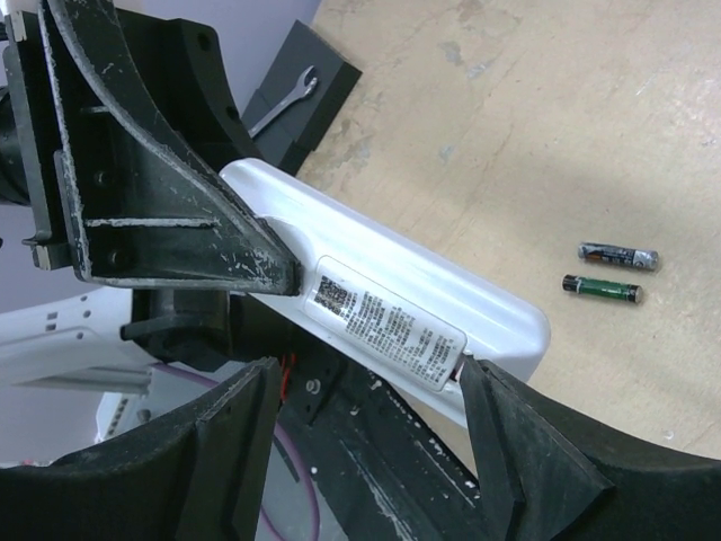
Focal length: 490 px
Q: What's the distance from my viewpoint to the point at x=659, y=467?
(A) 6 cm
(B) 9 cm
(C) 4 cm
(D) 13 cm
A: A
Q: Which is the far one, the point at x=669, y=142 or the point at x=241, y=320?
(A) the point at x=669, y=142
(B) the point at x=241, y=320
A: B
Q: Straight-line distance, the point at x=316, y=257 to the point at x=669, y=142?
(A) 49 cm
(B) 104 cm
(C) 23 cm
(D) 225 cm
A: C
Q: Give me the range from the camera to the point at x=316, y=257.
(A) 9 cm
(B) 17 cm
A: B
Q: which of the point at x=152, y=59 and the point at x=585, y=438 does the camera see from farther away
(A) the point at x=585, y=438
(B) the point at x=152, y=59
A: B
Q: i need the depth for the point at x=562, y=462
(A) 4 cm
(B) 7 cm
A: B
